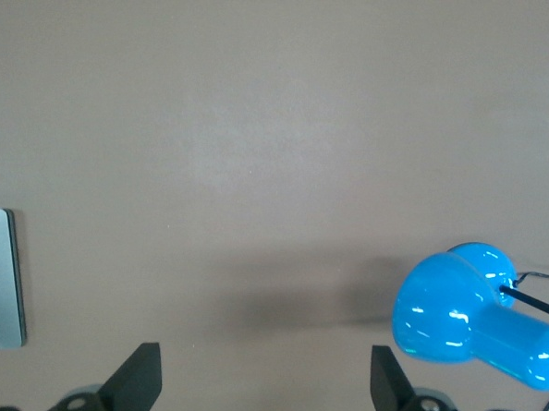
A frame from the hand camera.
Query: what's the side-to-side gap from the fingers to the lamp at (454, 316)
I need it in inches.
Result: Right: 6.2 inches.
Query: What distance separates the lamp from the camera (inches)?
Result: 12.7 inches.
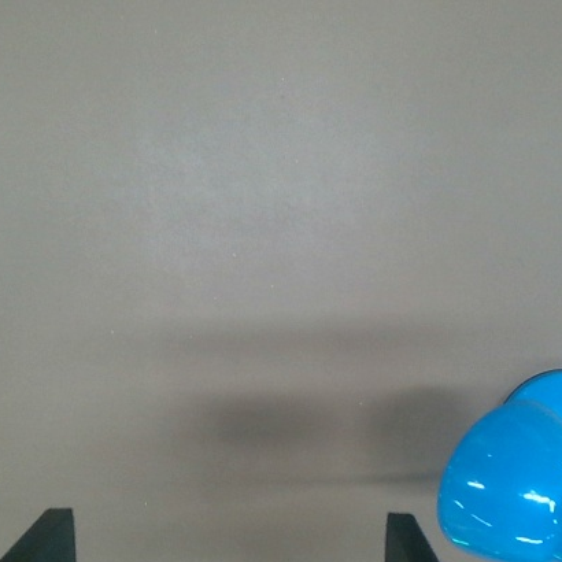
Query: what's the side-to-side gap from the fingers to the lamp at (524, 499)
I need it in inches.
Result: Right: 6.6 inches.
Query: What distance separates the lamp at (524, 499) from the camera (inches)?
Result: 12.7 inches.
